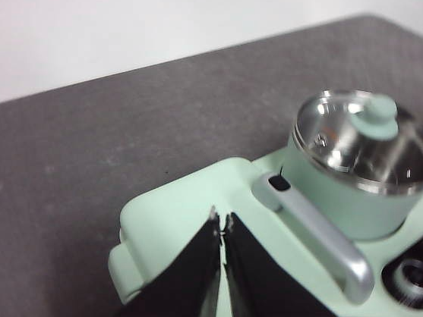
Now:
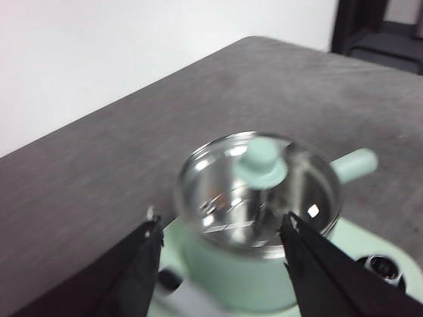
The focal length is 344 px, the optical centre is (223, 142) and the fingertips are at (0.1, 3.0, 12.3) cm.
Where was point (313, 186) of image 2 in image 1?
[412, 155]
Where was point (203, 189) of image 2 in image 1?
[315, 128]
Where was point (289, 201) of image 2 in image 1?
[384, 162]
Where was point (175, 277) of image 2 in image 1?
[285, 181]
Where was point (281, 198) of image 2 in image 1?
[378, 157]
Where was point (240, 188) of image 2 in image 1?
[347, 136]
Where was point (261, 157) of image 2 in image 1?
[380, 110]
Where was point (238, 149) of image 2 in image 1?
[352, 106]
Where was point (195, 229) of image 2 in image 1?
[308, 152]
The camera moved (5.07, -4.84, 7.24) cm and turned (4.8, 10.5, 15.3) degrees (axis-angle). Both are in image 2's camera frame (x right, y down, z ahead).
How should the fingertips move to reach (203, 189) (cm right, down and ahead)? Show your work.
In image 1: (315, 128)
Lens distortion: small
Corrected for the turn = (315, 128) rotated by (-4.8, -10.5, -15.3) degrees = (248, 142)
Shift in y = 142 - 189 = -47 px
Pixels from centre = 142 - 142 = 0 px
Depth = (focal length × move down - pixels from centre × move ahead) / shift = (344 × (-4.84) - 0 × 7.24) / (-47) = (-1664.96 - 0) / (-47) = -1664.96 / (-47) = 35.4 cm
Right of the camera = (x - centre x) × depth / focal length = (203 - 223) × 35.4 / 344 = -2.1 cm
Down from the camera = (y - centre y) × depth / focal length = (189 - 142) × 35.4 / 344 = 4.8 cm
Offset = (right, down, depth) - fingertips = (-2.1, 4.8, 35.4) - (0.1, 3.0, 12.3) = (-2.2, 1.8, 23.1) cm
Between the fingers? no
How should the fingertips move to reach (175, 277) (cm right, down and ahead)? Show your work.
In image 1: (285, 181)
Lens distortion: small
Corrected for the turn = (285, 181) rotated by (-4.8, -10.5, -15.3) degrees = (234, 200)
Shift in y = 200 - 277 = -77 px
Pixels from centre = 200 - 142 = 58 px
Depth = (focal length × move down - pixels from centre × move ahead) / shift = (344 × (-4.84) - 58 × 7.24) / (-77) = (-1664.96 - 419.92) / (-77) = -2084.88 / (-77) = 27.1 cm
Right of the camera = (x - centre x) × depth / focal length = (175 - 223) × 27.1 / 344 = -3.8 cm
Down from the camera = (y - centre y) × depth / focal length = (277 - 142) × 27.1 / 344 = 10.6 cm
Offset = (right, down, depth) - fingertips = (-3.8, 10.6, 27.1) - (0.1, 3.0, 12.3) = (-3.9, 7.6, 14.8) cm
Between the fingers? no
